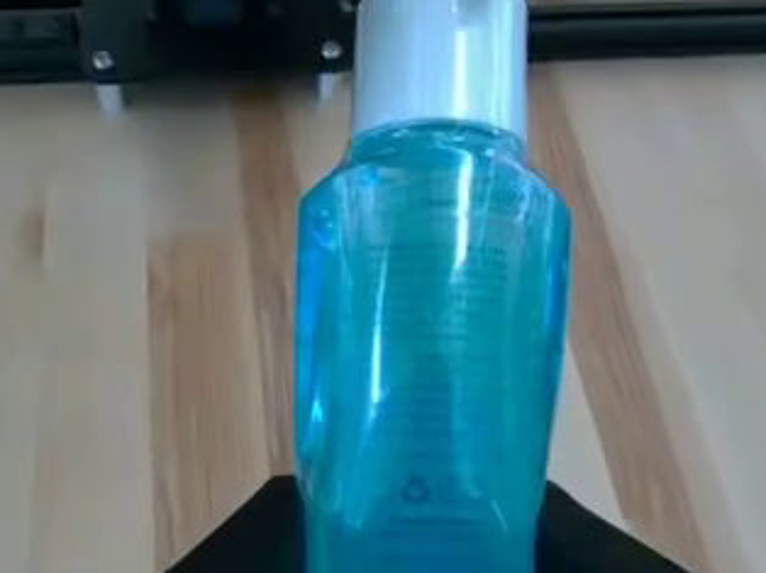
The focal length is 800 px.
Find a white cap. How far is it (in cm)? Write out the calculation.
Pixel: (440, 45)
Edges: (354, 49), (525, 54)
Apparent span = sqrt((525 - 354)^2 + (54 - 49)^2) = 171 px
Real span: about 2.3 cm
Distance from the camera = focal length * real span / apparent span = 800 * 2.3 / 171 = 10.8 cm
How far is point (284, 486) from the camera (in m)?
0.103
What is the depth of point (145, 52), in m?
0.365
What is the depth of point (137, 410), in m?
0.307
